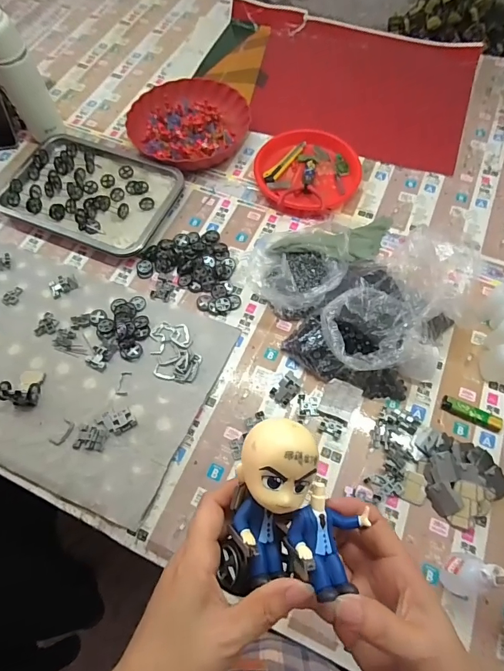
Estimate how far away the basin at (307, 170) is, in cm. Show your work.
Edges: (253, 173), (362, 173)
Real size ≈ 20.9 cm
Size in pixels = 362 − 253 = 109 px
Focal length ≈ 390 px
Distance from the camera = focal length × real size / size in pixels = 390 × 20.9 / 109 = 74.8 cm
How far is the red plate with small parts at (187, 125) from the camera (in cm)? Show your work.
Edges: (125, 125), (249, 125)
Real size ≈ 25.5 cm
Size in pixels = 249 − 125 = 124 px
Distance from the camera = focal length × real size / size in pixels = 390 × 25.5 / 124 = 80.2 cm
